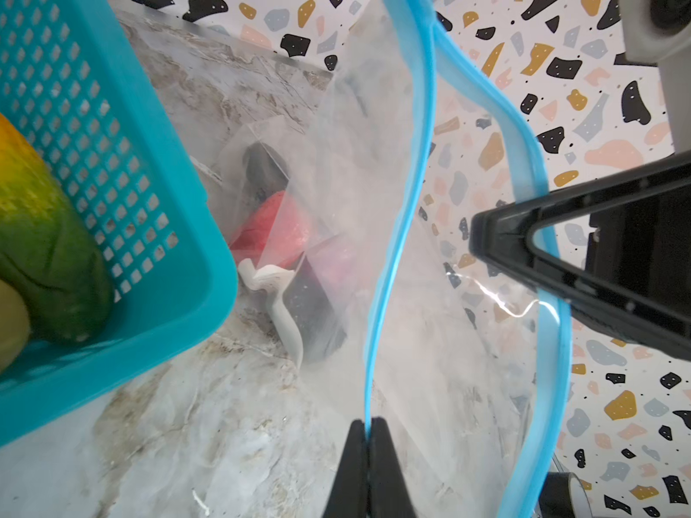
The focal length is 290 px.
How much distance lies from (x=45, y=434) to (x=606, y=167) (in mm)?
682

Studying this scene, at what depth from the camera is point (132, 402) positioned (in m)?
0.192

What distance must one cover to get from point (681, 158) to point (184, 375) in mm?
275

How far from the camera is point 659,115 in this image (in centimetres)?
40.0

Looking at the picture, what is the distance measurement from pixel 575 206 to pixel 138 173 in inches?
7.89

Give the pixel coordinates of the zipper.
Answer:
(423, 134)

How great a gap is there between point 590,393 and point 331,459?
0.554 metres

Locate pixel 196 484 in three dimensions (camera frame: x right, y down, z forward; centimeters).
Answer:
(-9.8, 14.0, 19.4)

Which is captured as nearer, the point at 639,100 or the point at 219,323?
the point at 219,323

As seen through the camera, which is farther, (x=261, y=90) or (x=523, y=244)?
(x=261, y=90)

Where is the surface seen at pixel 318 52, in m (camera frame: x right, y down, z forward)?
(-0.046, -0.340, 0.538)

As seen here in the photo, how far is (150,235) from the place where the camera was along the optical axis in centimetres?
17.2

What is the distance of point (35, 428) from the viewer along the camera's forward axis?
0.094 meters

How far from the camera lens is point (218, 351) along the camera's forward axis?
236mm

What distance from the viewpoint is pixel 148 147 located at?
157mm

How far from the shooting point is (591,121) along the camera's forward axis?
44.3 cm

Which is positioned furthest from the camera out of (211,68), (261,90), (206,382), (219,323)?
(261,90)

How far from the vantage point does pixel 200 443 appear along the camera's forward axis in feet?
0.670
